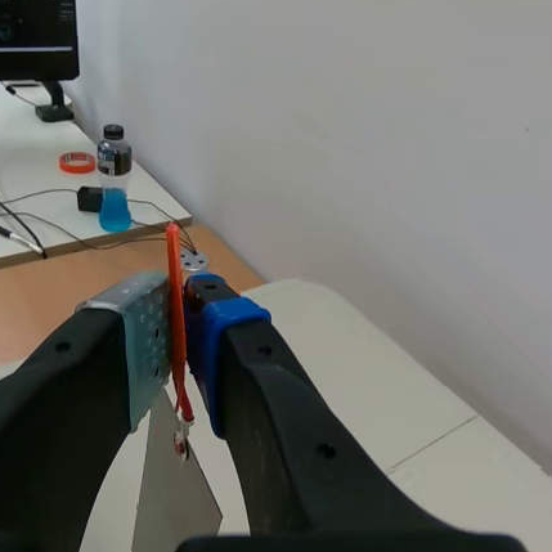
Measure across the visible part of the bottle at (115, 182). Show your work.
Real span: about 22.1 cm
Edges: (115, 125), (115, 230)
Span in the image = 230 - 125 = 105 px
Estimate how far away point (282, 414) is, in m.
0.072
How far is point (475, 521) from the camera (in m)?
0.438
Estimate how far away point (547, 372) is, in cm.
58.9
